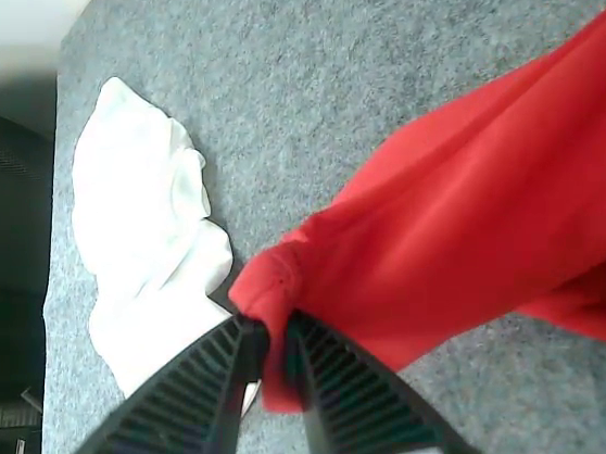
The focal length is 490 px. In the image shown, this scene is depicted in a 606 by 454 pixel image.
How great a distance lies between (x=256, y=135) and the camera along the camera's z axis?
292 millimetres

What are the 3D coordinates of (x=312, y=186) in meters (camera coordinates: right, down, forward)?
(0.005, -0.021, 0.254)

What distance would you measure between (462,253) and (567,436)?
0.07 metres

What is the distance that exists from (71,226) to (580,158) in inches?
16.72

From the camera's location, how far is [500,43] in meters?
0.20

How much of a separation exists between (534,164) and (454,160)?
0.02 m

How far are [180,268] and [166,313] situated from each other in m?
0.03

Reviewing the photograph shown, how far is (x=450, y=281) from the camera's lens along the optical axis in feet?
0.47

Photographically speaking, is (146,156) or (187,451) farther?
(146,156)

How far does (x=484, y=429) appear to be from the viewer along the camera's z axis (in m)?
0.17

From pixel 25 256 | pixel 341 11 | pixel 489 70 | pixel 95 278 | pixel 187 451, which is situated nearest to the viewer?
pixel 187 451

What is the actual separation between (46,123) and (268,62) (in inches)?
14.91

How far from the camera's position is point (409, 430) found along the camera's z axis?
8.5 centimetres

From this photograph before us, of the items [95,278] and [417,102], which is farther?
[95,278]

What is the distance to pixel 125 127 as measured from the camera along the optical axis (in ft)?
1.24

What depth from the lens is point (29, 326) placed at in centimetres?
113.2

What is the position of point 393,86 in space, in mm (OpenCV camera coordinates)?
(42, -66, 230)

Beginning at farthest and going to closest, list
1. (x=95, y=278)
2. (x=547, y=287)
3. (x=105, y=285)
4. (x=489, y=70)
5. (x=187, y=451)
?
(x=95, y=278)
(x=105, y=285)
(x=489, y=70)
(x=547, y=287)
(x=187, y=451)

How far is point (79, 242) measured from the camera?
1.216ft

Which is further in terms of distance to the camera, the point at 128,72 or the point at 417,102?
the point at 128,72

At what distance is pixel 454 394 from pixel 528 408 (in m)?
0.03

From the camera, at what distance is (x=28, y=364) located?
1307 mm

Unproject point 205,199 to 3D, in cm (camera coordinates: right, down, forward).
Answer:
(-6.0, -1.7, 30.4)
